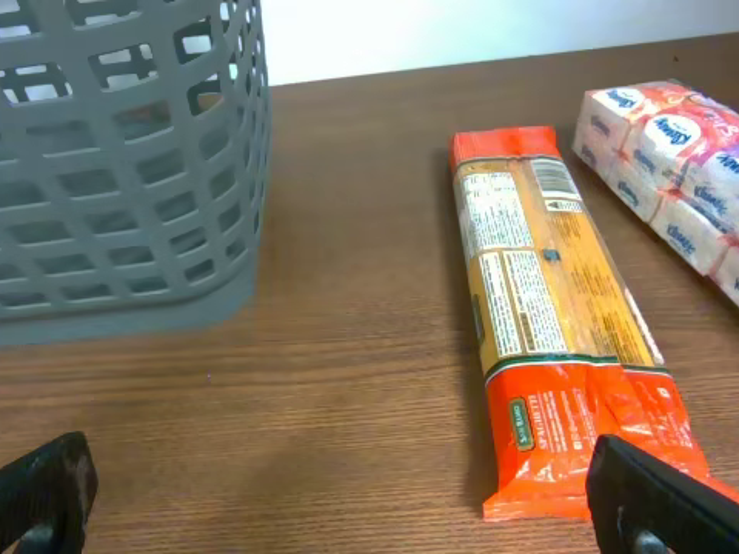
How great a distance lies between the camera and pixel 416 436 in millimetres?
251

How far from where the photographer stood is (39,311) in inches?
10.62

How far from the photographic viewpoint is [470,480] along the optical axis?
234mm

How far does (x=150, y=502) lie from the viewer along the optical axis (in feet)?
0.77

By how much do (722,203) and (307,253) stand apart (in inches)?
10.16

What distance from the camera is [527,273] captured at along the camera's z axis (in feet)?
0.93

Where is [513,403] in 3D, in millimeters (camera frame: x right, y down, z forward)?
(64, 57, 226)

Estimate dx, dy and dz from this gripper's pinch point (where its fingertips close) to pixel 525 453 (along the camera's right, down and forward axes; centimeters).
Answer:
(6.9, 3.8, 11.4)

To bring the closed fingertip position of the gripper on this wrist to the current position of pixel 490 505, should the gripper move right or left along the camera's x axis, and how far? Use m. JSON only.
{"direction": "right", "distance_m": 0.056}

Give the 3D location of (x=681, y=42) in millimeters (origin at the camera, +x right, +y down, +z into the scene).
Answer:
(354, -268, 584)

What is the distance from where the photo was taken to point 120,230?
0.23m

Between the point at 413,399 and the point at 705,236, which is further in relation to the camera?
the point at 705,236

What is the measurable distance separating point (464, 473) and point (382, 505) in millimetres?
41

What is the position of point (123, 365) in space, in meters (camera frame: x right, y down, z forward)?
(-0.148, 0.053, 0.293)

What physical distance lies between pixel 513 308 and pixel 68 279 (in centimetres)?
23.3

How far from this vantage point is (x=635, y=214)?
0.37 meters

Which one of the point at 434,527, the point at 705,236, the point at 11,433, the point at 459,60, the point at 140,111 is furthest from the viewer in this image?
the point at 459,60

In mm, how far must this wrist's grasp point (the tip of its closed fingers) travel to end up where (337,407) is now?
174

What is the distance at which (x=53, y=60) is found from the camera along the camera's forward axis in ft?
0.56

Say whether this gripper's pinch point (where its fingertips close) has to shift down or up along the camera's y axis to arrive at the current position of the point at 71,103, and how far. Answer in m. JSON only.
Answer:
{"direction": "up", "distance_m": 0.100}

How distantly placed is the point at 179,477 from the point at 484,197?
0.25 metres

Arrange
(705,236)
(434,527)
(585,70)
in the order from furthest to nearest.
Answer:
(585,70), (705,236), (434,527)

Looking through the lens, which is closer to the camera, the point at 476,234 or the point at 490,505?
the point at 490,505

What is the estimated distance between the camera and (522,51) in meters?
0.59

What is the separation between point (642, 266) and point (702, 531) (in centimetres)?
29.2

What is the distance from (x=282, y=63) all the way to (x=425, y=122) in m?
0.20

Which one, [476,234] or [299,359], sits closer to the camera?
[299,359]
